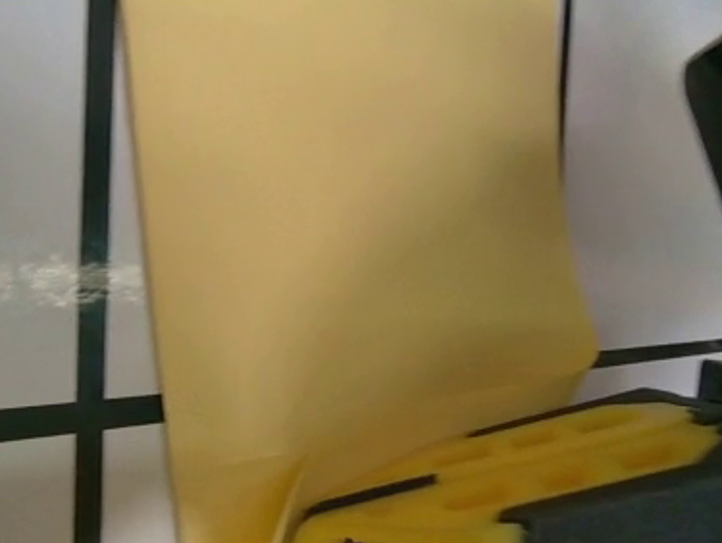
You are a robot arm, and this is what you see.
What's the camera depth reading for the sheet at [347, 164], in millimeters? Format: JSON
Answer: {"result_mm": 122}
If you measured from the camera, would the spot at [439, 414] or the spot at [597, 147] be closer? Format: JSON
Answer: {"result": "spot at [439, 414]"}
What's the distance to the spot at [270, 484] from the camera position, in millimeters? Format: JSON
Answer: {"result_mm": 115}
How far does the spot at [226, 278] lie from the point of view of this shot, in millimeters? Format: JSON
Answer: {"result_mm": 108}
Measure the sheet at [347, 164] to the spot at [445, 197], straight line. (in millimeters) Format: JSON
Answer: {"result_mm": 24}
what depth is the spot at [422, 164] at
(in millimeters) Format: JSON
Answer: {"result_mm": 134}
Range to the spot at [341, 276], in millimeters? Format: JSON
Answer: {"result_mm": 122}
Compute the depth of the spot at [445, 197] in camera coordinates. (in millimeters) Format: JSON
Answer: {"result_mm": 138}
